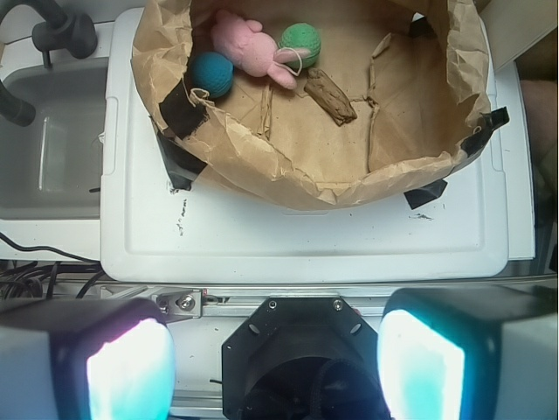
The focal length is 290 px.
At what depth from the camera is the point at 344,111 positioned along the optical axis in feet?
0.90

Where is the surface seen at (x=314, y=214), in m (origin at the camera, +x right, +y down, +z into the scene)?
(0.048, 0.001, 0.280)

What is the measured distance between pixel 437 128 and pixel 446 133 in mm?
23

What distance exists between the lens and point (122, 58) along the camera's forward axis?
0.977ft

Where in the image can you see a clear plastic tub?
(53,149)

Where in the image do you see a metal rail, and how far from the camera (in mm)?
(240, 310), 276 mm

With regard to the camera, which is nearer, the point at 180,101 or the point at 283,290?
the point at 180,101

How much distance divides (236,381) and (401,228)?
0.692 feet

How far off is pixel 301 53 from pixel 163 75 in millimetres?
129

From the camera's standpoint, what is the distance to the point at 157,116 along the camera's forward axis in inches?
6.96

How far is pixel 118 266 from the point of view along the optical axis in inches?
11.18

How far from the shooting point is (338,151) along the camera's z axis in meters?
0.28

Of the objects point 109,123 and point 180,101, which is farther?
point 109,123

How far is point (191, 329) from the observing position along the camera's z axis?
30.2 centimetres

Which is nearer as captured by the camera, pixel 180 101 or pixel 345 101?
pixel 180 101

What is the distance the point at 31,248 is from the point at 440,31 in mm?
464

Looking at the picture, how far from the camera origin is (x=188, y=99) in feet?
0.52

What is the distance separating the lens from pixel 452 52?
0.19 m

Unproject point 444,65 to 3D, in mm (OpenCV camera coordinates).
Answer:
(171, -143, 262)
